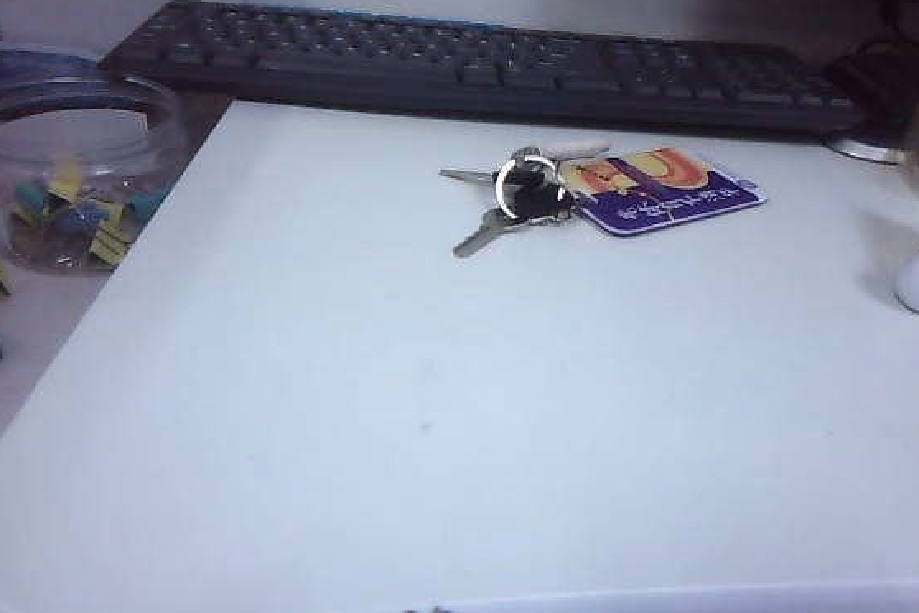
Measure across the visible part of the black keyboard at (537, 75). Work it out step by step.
True size ≈ 42.9 cm
Edge pixels: (122, 42), (851, 100)
Size in the image = √((851 − 122)² + (100 − 42)²) = 731 px
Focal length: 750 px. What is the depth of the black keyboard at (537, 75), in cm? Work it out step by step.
Distance from the camera = focal length × true size / size in the image = 750 × 42.9 / 731 = 44.0 cm
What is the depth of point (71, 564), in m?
0.19
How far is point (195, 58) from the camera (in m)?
0.41
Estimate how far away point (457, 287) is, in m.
0.30
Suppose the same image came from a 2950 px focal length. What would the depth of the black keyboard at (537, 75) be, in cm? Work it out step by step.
Distance from the camera = focal length × true size / size in the image = 2950 × 42.9 / 731 = 173.1 cm
